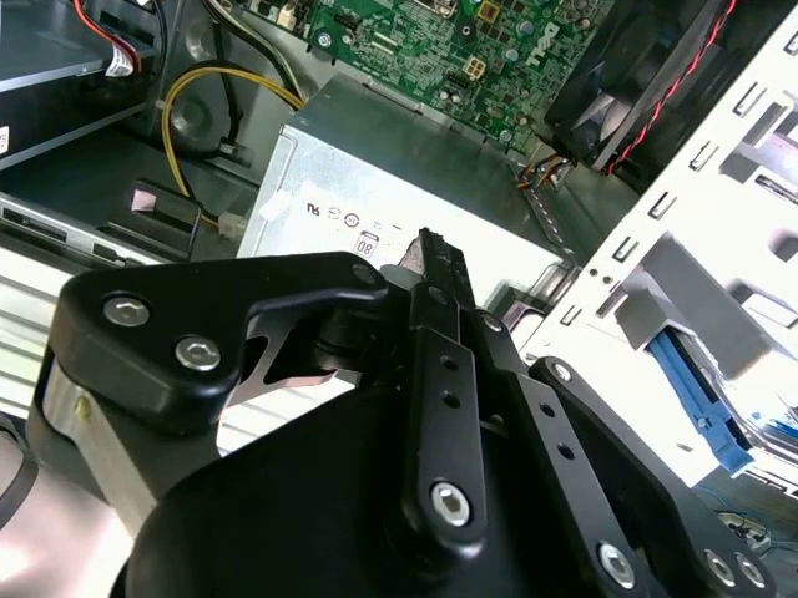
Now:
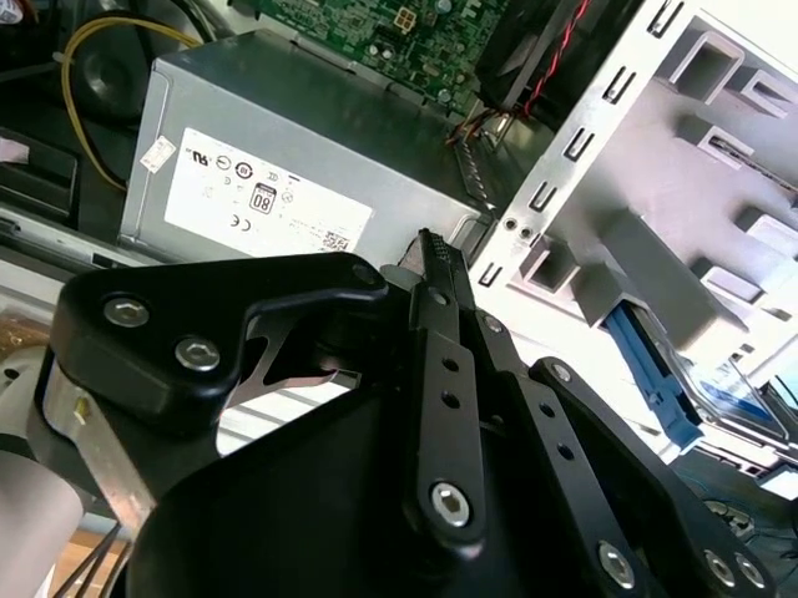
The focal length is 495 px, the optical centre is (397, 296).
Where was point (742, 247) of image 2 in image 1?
[782, 276]
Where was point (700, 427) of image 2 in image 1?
[750, 453]
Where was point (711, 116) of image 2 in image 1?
[756, 155]
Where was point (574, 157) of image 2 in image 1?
[657, 216]
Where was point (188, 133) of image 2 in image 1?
[305, 187]
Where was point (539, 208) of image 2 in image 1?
[621, 259]
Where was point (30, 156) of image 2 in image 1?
[156, 204]
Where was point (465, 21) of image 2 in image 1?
[529, 69]
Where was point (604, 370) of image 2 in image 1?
[641, 389]
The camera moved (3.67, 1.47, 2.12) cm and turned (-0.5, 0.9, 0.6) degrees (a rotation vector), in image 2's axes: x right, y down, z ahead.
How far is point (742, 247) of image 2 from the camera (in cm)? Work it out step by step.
In image 1: (782, 276)
Lens distortion: small
With the camera's turn undone = (782, 276) rotated by (0.5, -0.9, -0.6) degrees = (770, 268)
Shift in x = 770 - 742 = 28 px
Pixels from centre = 770 - 397 = 373 px
Depth = (focal length × move right - pixels from centre × move ahead) / shift = (495 × 3.67 - 373 × 2.12) / 28 = (1816.65 - 790.76) / 28 = 1025.89 / 28 = 36.6 cm
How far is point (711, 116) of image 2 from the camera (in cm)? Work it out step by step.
In image 1: (756, 155)
Lens distortion: small
With the camera's turn undone = (756, 155) rotated by (0.5, -0.9, -0.6) degrees = (744, 148)
Shift in x = 744 - 711 = 33 px
Pixels from centre = 744 - 397 = 347 px
Depth = (focal length × move right - pixels from centre × move ahead) / shift = (495 × 3.67 - 347 × 2.12) / 33 = (1816.65 - 735.64) / 33 = 1081.01 / 33 = 32.8 cm
